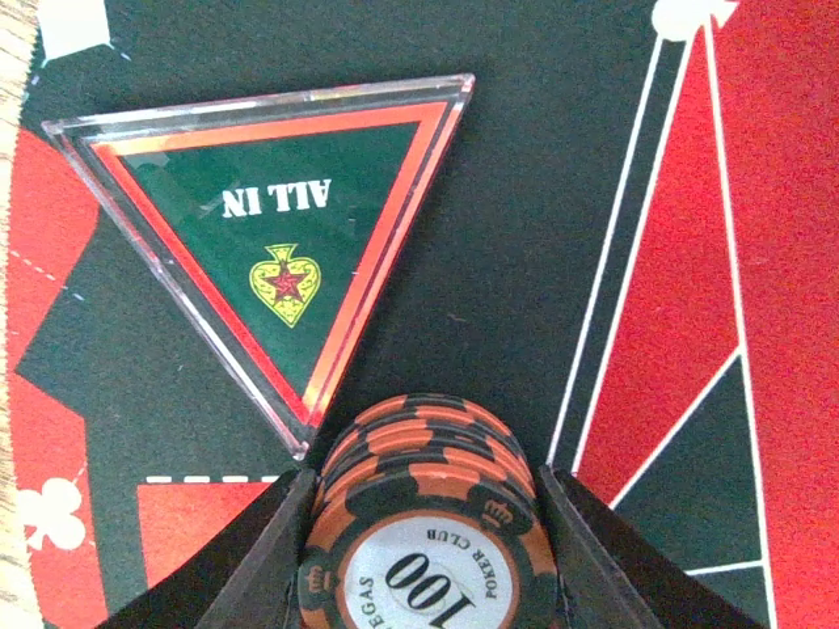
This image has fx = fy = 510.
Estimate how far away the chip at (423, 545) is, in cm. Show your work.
Actual span ≈ 3.6 cm
Opposite edges: (307, 545), (548, 545)
Span in pixels = 548 - 307 = 241 px
Distance from the camera = focal length · actual span / span in pixels = 510 · 3.6 / 241 = 7.6 cm
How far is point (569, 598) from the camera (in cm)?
6.4
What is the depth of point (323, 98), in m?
0.087
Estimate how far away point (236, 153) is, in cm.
8.8
